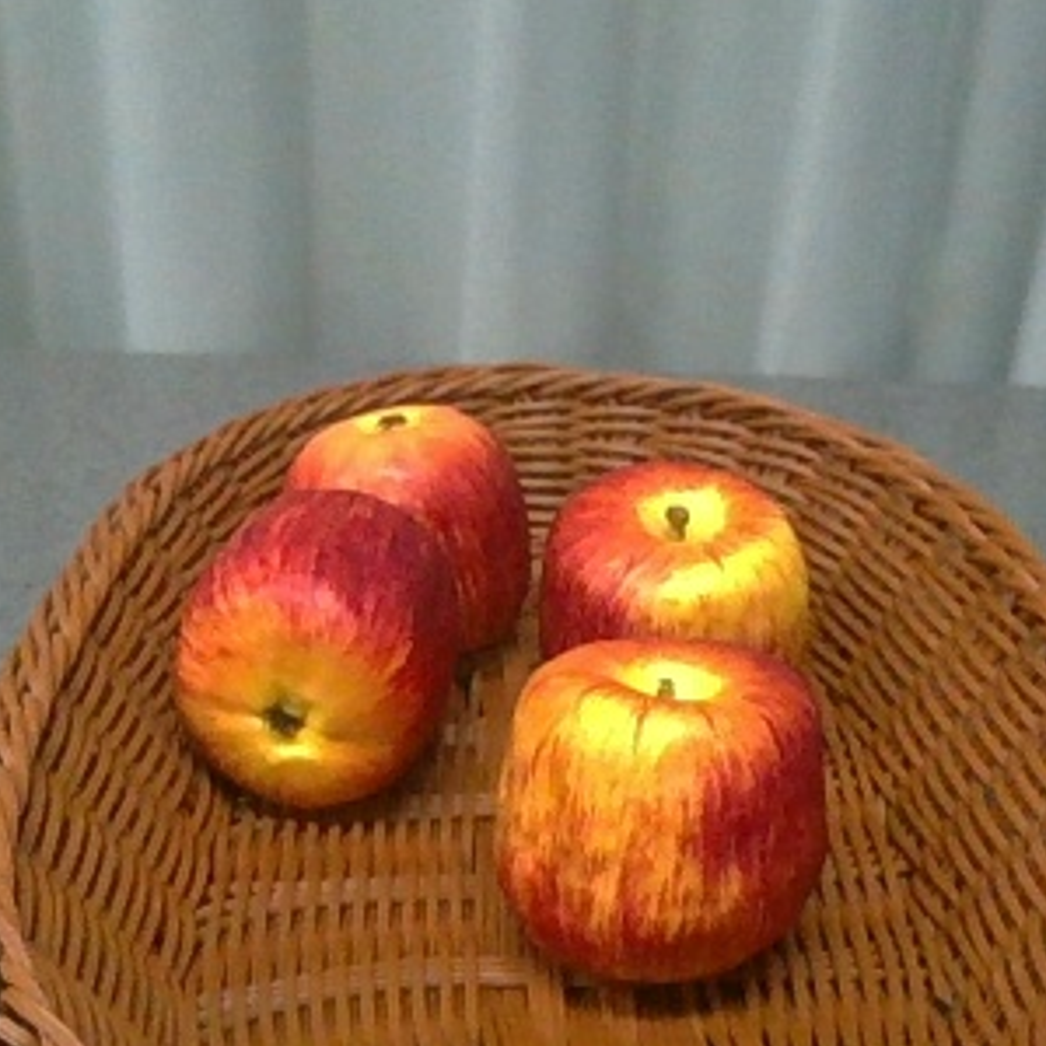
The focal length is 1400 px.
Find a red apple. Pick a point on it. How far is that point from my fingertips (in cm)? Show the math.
Where the fingertips would meet: pixel (555, 920), depth: about 10.2 cm
Red apple: pixel (669, 550), depth: about 33.9 cm
Forward = object depth - fingertip depth = 33.9 - 10.2 = 23.7 cm
Right of the fingertips: about 4.9 cm
Down from the fingertips: about -4.0 cm
Distance = sqrt(forward^2 + right^2 + down^2) = sqrt(23.7^2 + 4.9^2 + (-4.0)^2) = 24.5 cm
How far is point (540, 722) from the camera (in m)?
0.274
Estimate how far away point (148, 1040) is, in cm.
26.0
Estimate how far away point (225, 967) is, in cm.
29.4
